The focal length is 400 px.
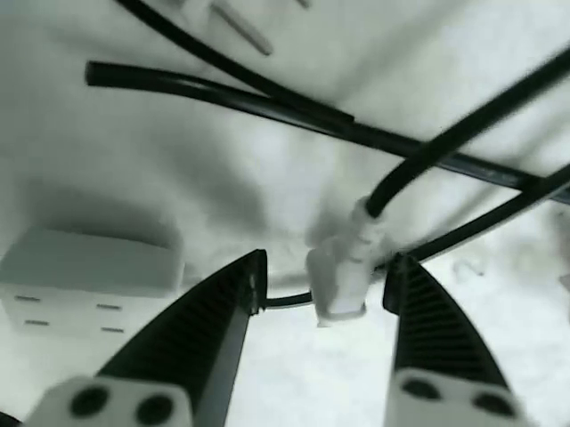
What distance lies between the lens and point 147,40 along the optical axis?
93mm

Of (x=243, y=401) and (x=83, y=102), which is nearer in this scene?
(x=83, y=102)

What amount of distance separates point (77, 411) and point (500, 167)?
0.11 m

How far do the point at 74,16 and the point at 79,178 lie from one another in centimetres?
4.4

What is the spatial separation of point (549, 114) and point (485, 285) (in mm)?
58

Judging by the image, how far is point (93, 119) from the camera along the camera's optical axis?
0.343 ft

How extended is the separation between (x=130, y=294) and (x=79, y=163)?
0.04m

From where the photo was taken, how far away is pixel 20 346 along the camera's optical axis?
0.16m

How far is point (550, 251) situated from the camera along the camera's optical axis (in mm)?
122

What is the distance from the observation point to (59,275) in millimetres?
112

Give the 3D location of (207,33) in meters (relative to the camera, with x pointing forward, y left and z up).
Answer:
(0.091, 0.020, 0.041)

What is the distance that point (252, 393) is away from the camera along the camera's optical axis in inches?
6.85

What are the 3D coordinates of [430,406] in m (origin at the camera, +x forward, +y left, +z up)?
(0.072, -0.024, -0.034)

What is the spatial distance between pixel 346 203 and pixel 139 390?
0.230 feet

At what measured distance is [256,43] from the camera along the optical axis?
0.09m

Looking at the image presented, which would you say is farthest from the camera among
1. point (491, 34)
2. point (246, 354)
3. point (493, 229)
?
point (246, 354)

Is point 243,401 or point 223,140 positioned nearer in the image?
point 223,140

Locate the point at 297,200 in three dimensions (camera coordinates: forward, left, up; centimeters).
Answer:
(11.6, -0.1, 0.4)

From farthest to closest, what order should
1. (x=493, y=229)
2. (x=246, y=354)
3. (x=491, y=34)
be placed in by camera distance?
(x=246, y=354), (x=493, y=229), (x=491, y=34)

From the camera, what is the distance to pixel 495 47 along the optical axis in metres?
0.09

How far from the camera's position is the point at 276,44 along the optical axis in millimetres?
92

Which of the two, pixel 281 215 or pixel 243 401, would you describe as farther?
pixel 243 401

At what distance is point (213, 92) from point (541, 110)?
0.08 metres
